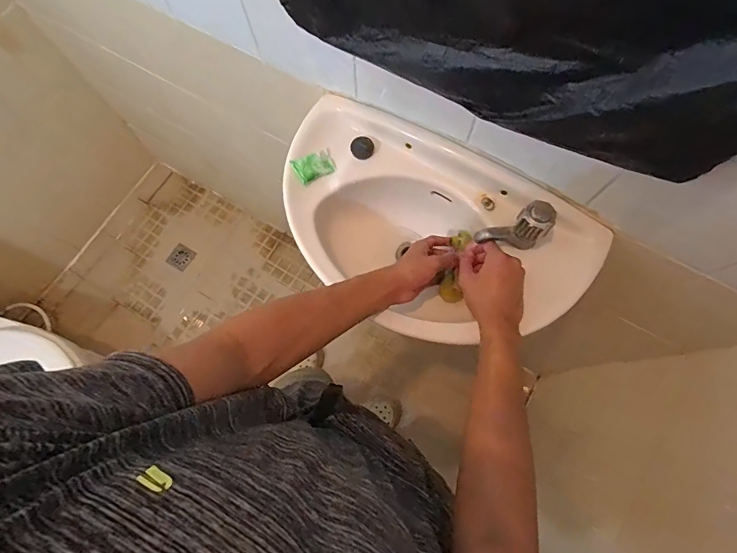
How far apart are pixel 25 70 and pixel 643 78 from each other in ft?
5.424

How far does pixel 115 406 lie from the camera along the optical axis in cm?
24.9

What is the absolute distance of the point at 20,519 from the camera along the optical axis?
16.4 centimetres

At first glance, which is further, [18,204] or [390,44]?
[18,204]

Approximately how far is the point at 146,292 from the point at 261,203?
613 millimetres

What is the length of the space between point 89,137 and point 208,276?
0.680 meters

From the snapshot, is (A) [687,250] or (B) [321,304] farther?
(A) [687,250]

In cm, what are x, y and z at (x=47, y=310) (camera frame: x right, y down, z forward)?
(-131.4, 14.1, 165.6)

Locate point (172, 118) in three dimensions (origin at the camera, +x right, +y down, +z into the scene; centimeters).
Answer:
(-81.9, -66.1, 169.1)

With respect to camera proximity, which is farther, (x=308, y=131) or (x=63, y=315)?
(x=63, y=315)

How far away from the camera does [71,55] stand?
4.498ft

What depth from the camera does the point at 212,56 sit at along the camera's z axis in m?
1.534

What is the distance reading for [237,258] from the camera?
1756 mm

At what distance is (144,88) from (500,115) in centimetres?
162.1

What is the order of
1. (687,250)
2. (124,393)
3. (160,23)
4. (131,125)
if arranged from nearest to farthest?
(124,393)
(687,250)
(160,23)
(131,125)

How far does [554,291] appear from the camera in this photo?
1.958ft

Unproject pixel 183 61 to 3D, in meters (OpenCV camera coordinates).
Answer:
(-0.706, -0.821, 1.545)

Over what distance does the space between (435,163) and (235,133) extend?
1364 millimetres

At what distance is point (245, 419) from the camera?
0.375 meters

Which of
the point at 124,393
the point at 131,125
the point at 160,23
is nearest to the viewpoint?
the point at 124,393

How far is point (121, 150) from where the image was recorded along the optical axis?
1.666 m

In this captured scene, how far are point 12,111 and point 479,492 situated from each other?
1674 mm

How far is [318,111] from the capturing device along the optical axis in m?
0.674
